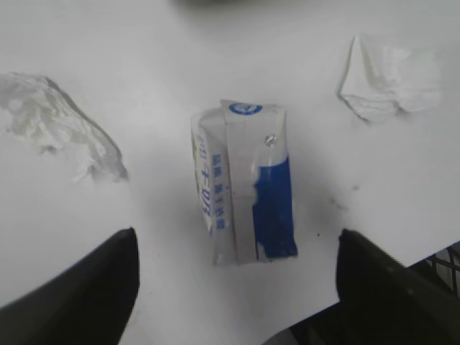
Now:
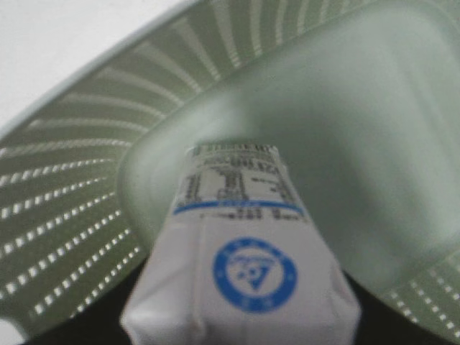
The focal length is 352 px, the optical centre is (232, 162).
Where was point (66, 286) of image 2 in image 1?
out of view
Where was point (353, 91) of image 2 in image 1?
out of view
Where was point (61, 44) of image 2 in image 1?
out of view
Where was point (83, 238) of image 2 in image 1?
out of view
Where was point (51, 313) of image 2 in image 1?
out of view
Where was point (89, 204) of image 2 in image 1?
out of view
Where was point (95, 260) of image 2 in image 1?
out of view
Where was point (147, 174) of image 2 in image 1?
out of view
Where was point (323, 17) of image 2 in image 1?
out of view
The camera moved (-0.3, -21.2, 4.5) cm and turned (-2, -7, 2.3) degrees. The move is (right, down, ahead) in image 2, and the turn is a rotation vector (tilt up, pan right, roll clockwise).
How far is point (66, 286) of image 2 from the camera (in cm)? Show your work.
In image 1: out of view, so can't triangulate
Estimated depth ≈ 12.7 cm
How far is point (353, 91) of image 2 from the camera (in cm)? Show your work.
In image 1: out of view, so can't triangulate
Estimated depth ≈ 16.7 cm
